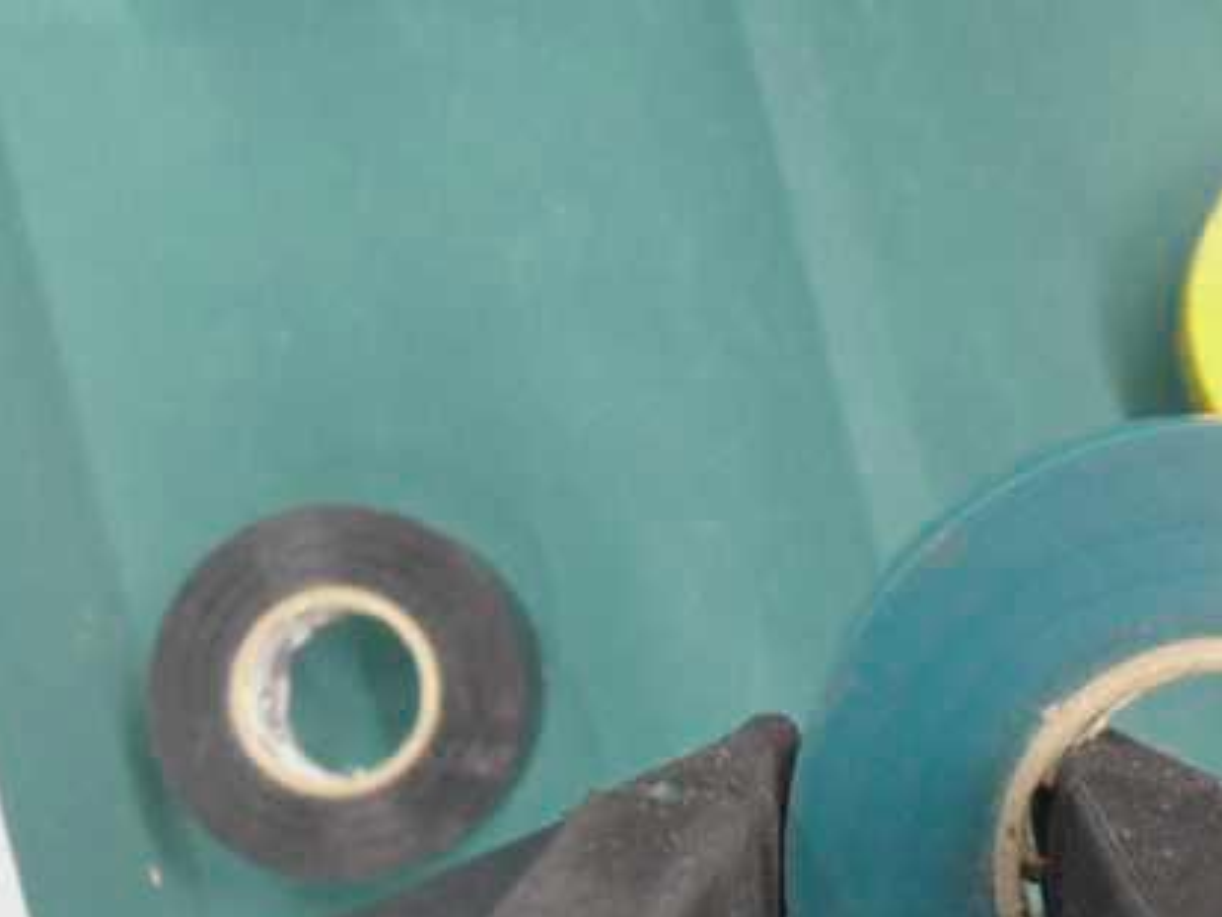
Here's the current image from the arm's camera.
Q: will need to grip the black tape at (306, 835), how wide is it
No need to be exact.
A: 7 cm.
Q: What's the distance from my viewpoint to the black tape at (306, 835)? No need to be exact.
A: 34 cm.
